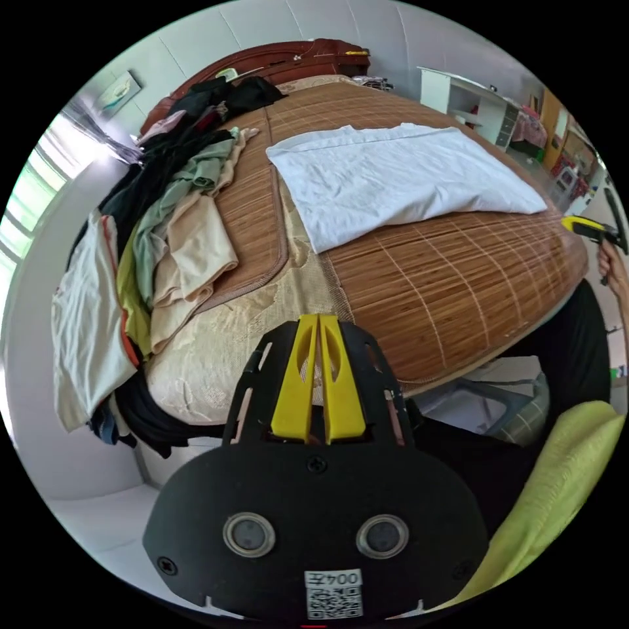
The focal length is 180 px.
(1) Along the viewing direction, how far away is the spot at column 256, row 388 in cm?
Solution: 7.3 cm
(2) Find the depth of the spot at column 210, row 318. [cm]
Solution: 23.7 cm
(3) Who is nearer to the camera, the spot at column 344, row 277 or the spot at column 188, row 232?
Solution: the spot at column 344, row 277
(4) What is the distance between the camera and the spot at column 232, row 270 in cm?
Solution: 26.7 cm
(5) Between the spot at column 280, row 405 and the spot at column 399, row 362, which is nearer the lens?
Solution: the spot at column 280, row 405
